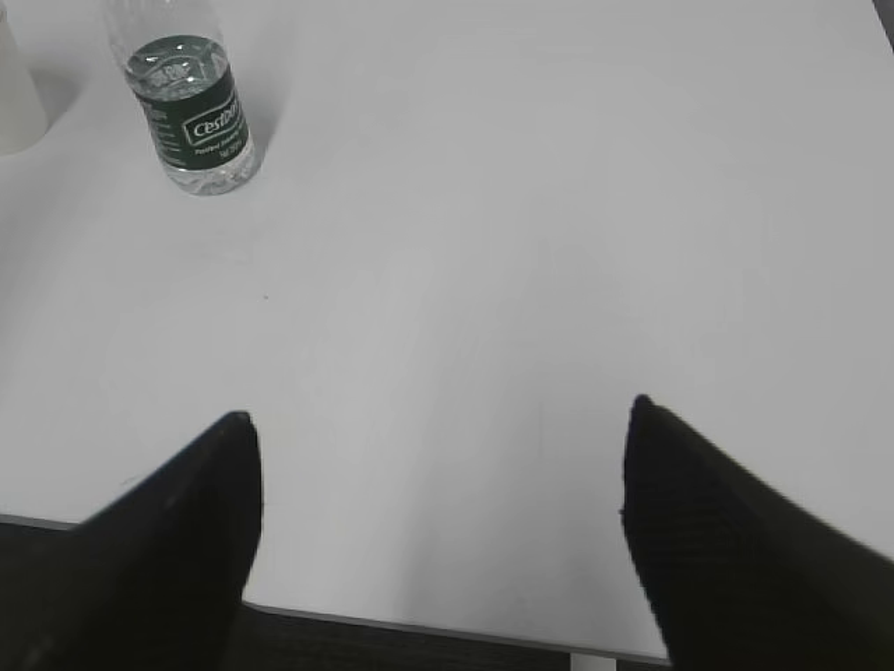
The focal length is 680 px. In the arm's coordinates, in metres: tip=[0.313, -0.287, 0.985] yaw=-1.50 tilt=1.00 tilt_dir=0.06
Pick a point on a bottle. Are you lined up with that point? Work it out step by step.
Bottle: pixel (165, 42)
Spot straight below the gripper: (426, 634)
Offset right in the image ~ -0.140 m
Offset up in the image ~ 0.278 m
Image right, in the arm's axes = (cos(yaw), sin(yaw)) = (cos(-1.50), sin(-1.50)) = (0.071, -0.997)
Image up, in the arm's axes = (-sin(yaw), cos(yaw)) = (0.997, 0.071)
Move = offset right * image right + offset up * image up = -0.140 * (0.071, -0.997) + 0.278 * (0.997, 0.071) = (0.267, 0.159) m
New position = tip + move = (0.313, -0.287) + (0.267, 0.159) = (0.580, -0.128) m
Length of the move = sqrt(0.267**2 + 0.159**2) = 0.311 m
Lined up (within 0.02 m)? 0.311 >= 0.02, so no
